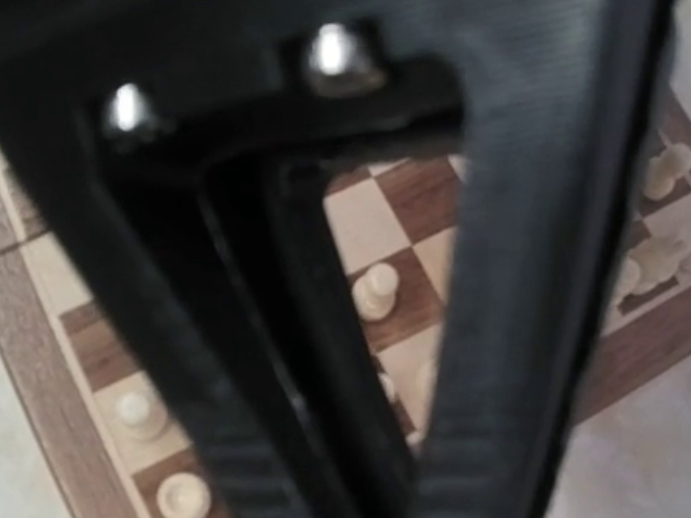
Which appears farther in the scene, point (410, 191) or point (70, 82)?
point (410, 191)

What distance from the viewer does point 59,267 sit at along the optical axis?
265 millimetres

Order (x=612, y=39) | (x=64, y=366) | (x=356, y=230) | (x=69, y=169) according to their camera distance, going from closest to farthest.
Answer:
1. (x=612, y=39)
2. (x=69, y=169)
3. (x=64, y=366)
4. (x=356, y=230)

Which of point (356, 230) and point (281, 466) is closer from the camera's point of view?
point (281, 466)

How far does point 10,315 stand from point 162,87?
216mm

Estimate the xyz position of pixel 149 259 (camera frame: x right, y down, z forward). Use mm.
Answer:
(-19, 0, 74)

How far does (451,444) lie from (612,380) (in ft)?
0.773

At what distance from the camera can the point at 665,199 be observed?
0.309 meters

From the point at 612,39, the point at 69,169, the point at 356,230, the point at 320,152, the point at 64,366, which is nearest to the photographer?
the point at 612,39

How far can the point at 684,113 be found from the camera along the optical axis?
1.066 ft

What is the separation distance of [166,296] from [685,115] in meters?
0.307

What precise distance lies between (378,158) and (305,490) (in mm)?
40

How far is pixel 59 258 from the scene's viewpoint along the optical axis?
10.46 inches

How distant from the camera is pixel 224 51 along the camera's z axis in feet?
0.208

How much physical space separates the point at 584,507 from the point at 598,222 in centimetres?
25.9

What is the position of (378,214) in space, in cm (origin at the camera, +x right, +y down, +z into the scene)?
(1.2, -1.6, 28.8)

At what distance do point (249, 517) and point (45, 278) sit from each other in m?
0.208

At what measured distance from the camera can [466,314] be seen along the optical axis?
2.41 inches

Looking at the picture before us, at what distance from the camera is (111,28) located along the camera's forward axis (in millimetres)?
64

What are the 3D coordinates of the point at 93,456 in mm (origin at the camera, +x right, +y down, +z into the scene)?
(-82, 64, 247)

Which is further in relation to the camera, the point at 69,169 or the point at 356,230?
the point at 356,230

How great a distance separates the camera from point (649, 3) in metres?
0.061

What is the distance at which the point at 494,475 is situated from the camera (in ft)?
0.214
